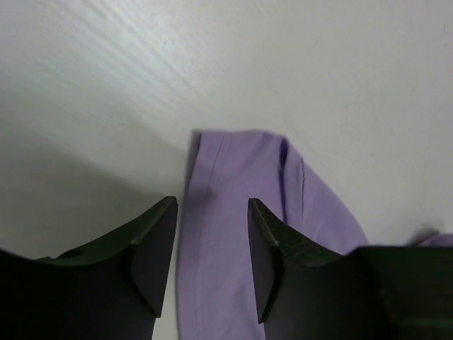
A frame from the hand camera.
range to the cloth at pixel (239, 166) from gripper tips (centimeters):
4.1
